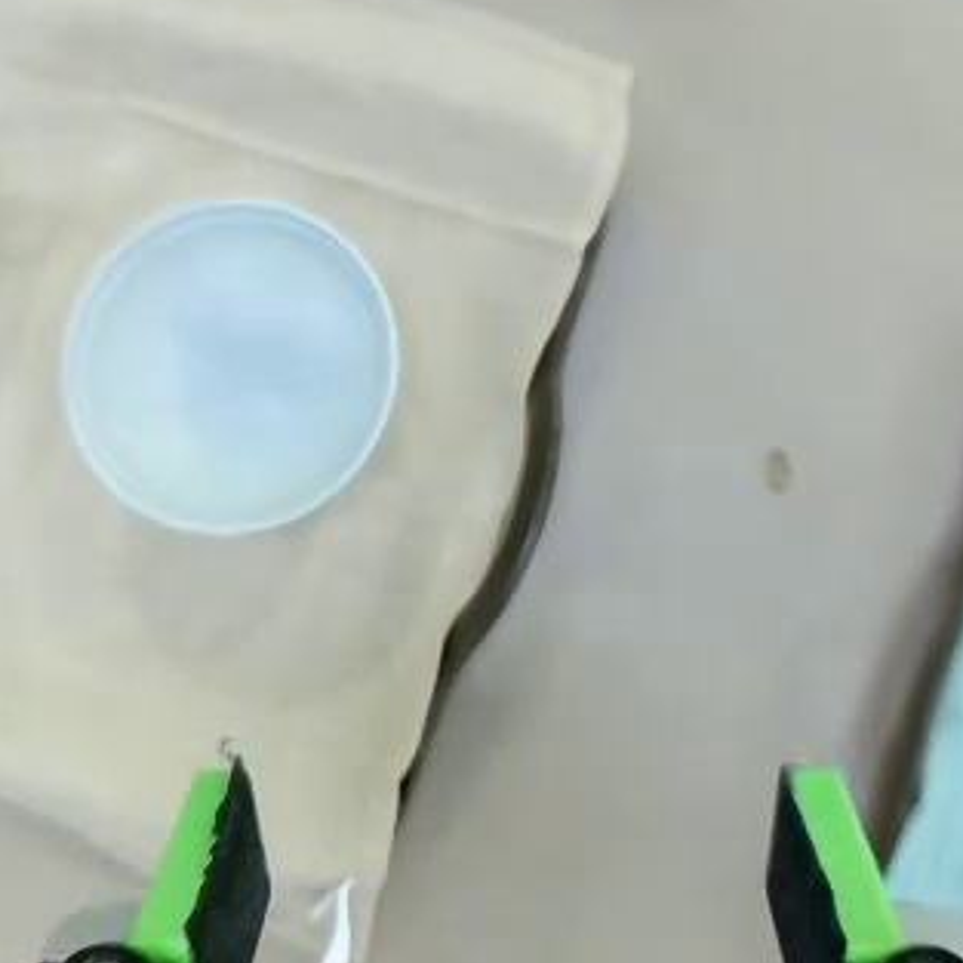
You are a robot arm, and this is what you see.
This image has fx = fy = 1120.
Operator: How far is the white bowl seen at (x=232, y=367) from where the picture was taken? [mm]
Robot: 399
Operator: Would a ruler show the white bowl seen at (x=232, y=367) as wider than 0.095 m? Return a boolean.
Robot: True
